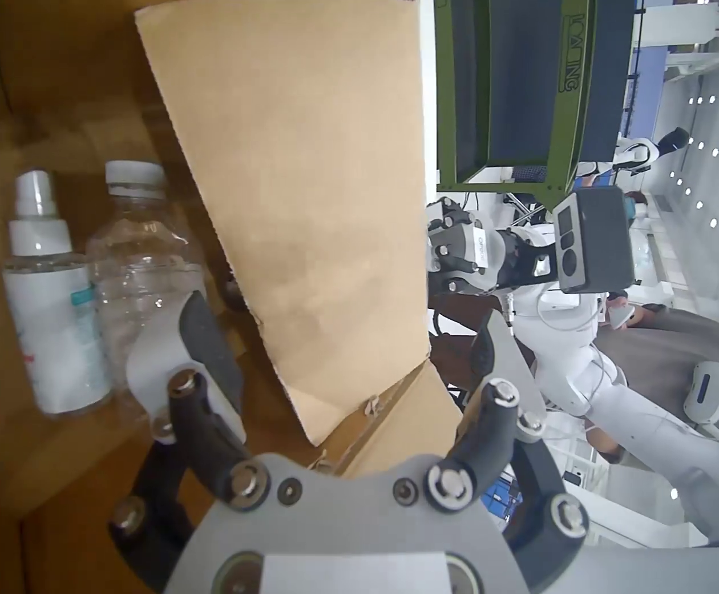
### What's the z-distance of the spot at pixel <527, 152> from the camera? Roughly is fine.
Approx. 106 centimetres.

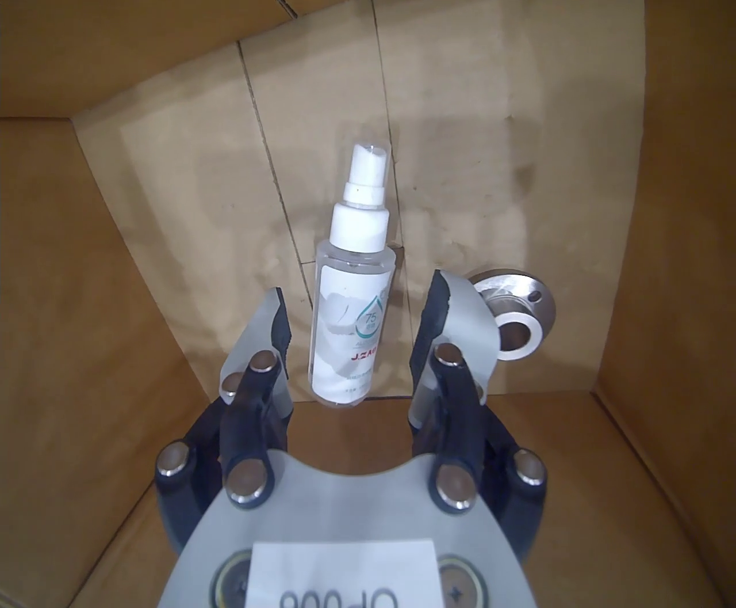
### What's the z-distance of the metal flange seen at <520, 293> from the camera? Roughly is fine.
Approx. 14 centimetres.

